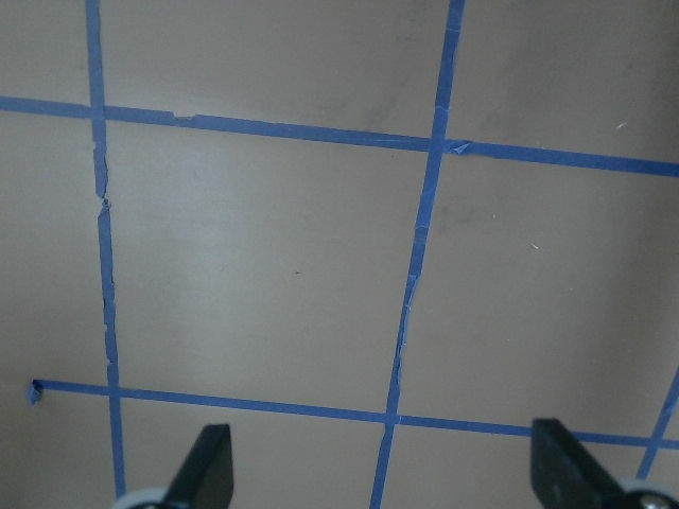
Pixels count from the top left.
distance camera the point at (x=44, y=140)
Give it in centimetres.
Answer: Depth: 35.8 cm.
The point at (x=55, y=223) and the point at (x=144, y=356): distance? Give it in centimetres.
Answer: I get 12.9 cm.
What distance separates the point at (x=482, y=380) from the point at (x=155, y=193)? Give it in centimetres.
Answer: Best guess: 30.4 cm.
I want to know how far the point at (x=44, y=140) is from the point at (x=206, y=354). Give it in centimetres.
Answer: Estimated: 20.5 cm.
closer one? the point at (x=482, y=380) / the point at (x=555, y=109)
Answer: That's the point at (x=555, y=109).
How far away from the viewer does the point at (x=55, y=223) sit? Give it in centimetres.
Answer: Roughly 37.8 cm from the viewpoint.
